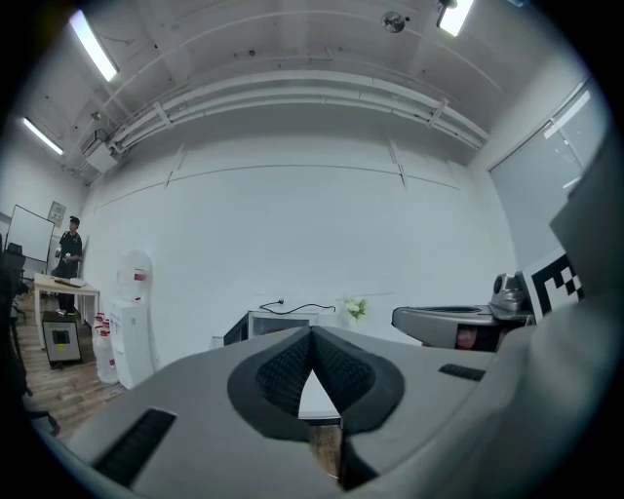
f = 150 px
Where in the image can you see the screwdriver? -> I can't see the screwdriver here.
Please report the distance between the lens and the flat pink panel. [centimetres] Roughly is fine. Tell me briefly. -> I can't see the flat pink panel here.
